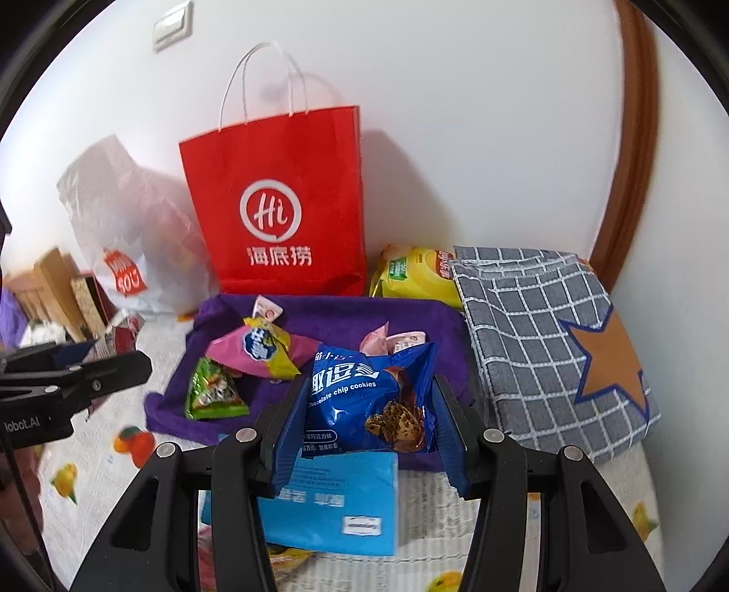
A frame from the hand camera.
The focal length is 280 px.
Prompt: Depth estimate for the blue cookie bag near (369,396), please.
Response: That's 10.2 centimetres.

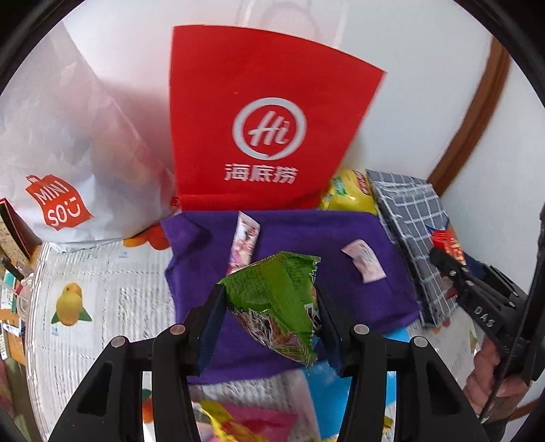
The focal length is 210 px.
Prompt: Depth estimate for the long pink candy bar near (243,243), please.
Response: That's 26.9 centimetres.

